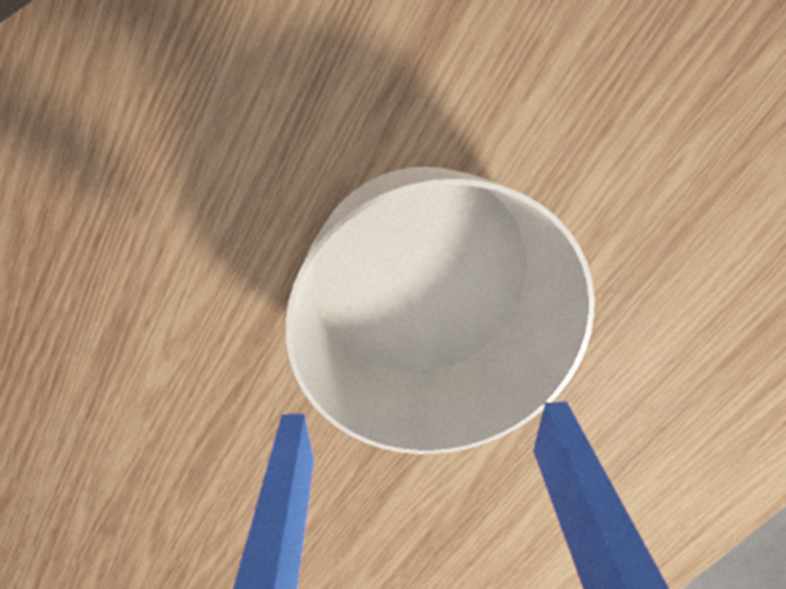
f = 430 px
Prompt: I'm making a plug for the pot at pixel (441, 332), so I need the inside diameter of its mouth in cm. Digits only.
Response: 10

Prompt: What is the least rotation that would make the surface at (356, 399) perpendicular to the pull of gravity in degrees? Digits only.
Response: 86

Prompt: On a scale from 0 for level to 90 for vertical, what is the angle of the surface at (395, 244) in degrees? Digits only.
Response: 0

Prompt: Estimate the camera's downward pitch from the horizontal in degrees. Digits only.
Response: 65

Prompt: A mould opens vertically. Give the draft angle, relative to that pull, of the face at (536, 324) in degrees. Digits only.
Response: 5

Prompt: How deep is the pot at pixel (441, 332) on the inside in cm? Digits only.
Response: 5

